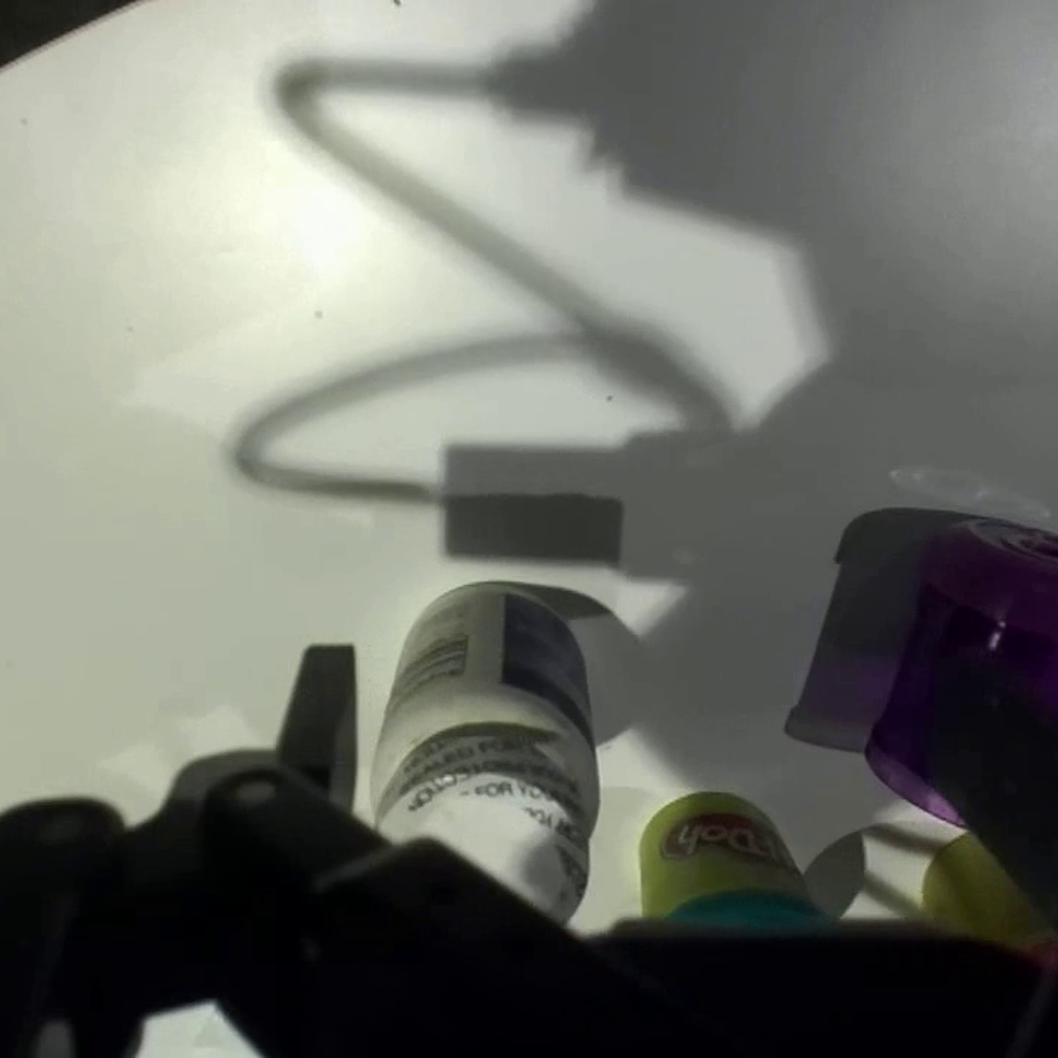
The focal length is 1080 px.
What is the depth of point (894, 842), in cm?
28.4
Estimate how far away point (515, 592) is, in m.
0.26
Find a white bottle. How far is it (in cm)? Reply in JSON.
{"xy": [482, 783], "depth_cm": 18.7}
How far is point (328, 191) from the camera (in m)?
0.24
